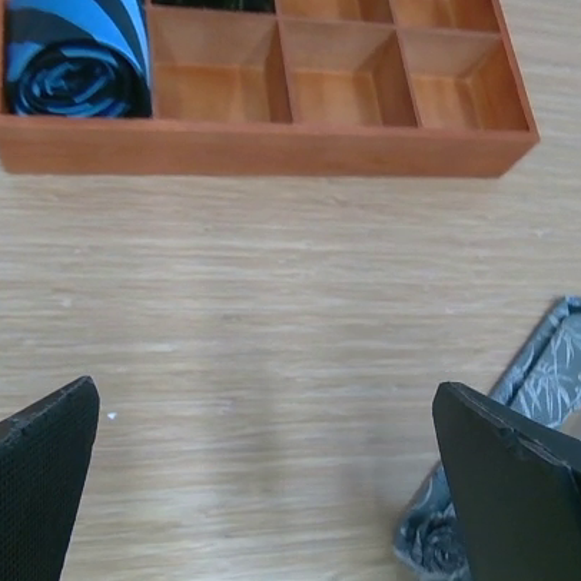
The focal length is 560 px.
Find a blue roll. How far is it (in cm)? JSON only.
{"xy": [76, 43], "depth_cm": 29.0}
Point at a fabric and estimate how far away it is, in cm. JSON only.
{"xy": [578, 355], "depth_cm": 37.7}
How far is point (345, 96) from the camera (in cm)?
40.4
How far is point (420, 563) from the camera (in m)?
0.295
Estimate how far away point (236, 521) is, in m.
0.307
